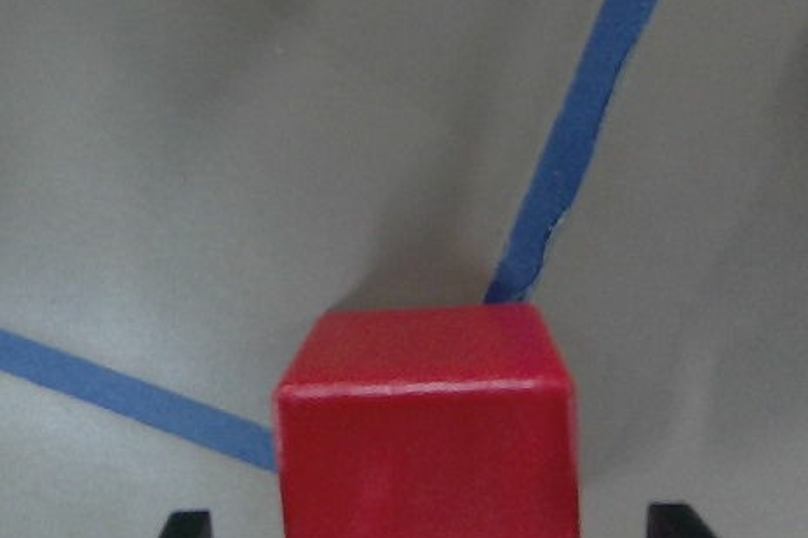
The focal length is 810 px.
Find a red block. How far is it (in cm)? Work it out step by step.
Pixel: (429, 486)
Edge pixels: (280, 486), (574, 474)
Size in the image = sqrt((574 - 280)^2 + (486 - 474)^2) = 294 px
True size ≈ 4.7 cm
Distance from the camera = focal length * true size / size in the image = 810 * 4.7 / 294 = 12.9 cm
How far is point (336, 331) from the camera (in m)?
0.164
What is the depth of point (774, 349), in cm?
17.2
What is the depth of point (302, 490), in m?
0.133
